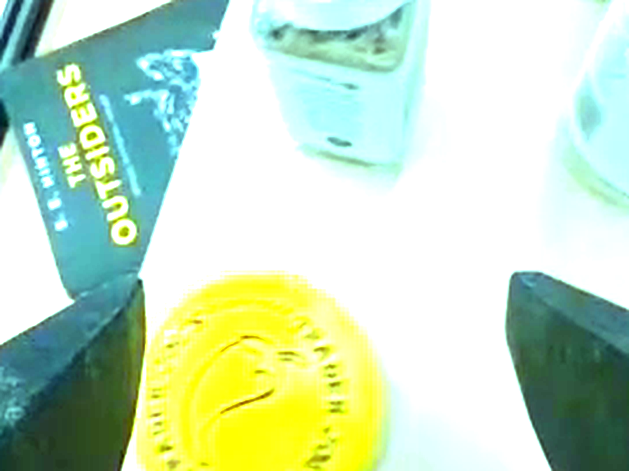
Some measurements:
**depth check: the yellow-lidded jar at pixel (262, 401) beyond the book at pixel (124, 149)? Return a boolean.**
false

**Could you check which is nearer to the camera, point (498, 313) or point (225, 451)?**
Point (225, 451), I think.

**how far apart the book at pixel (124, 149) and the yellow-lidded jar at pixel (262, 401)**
11.9 inches

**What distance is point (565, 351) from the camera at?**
It's roughly 3.6 inches from the lens.

